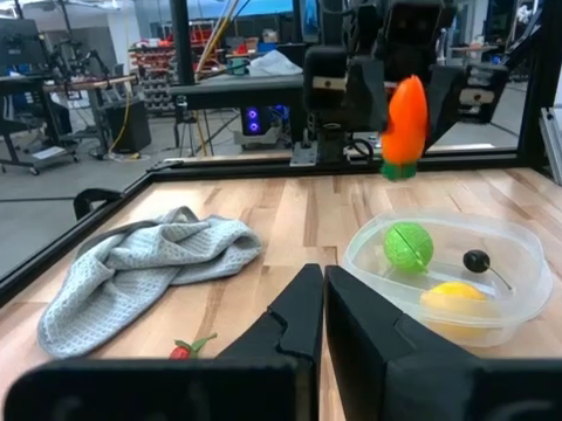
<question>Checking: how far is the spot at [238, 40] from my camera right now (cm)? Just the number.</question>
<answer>417.7</answer>
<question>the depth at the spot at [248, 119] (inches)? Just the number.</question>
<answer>122.2</answer>
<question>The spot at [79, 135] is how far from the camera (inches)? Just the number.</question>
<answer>144.7</answer>
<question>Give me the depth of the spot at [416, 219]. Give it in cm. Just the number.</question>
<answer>43.8</answer>
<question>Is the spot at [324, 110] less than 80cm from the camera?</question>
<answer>yes</answer>
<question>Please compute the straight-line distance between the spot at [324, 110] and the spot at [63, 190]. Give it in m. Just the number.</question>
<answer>3.044</answer>
